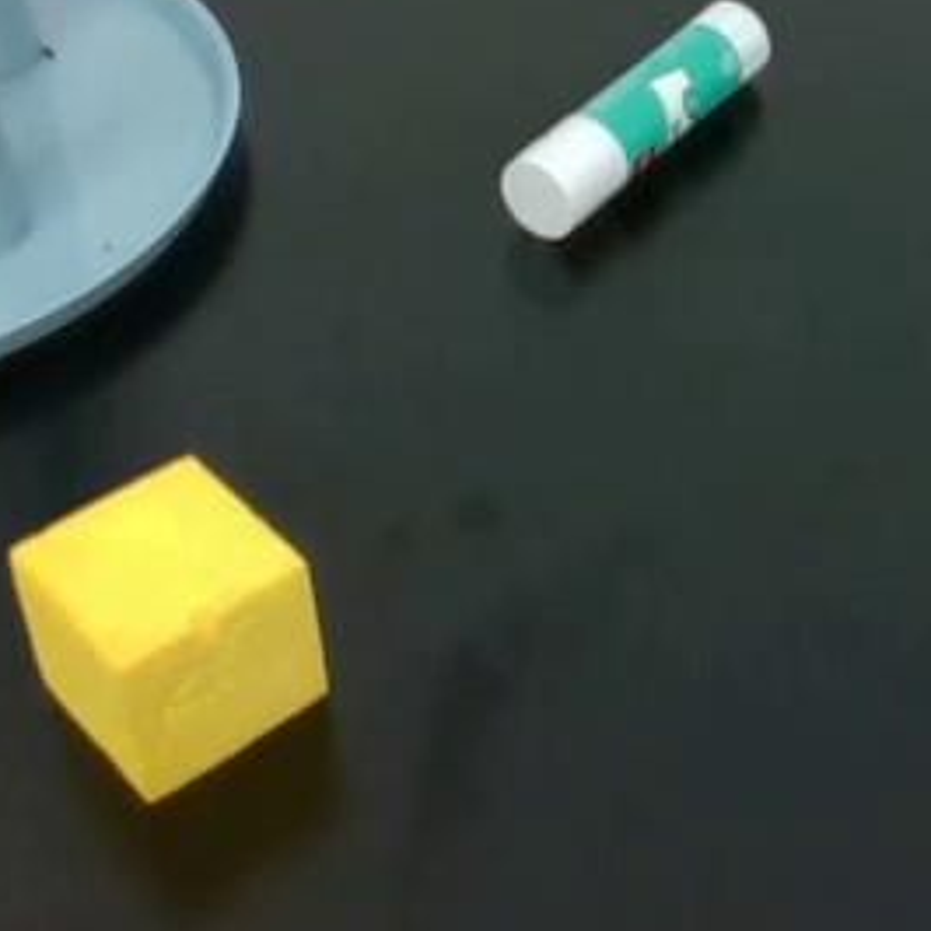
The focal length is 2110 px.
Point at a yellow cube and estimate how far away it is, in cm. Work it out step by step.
Pixel: (166, 621)
Edge pixels: (97, 498), (251, 744)
Apparent size = sqrt((251 - 97)^2 + (744 - 498)^2) = 290 px
Actual size: about 4.9 cm
Depth = focal length * actual size / apparent size = 2110 * 4.9 / 290 = 35.7 cm
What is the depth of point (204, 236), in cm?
46.4
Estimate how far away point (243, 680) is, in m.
0.348
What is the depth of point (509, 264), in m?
0.459
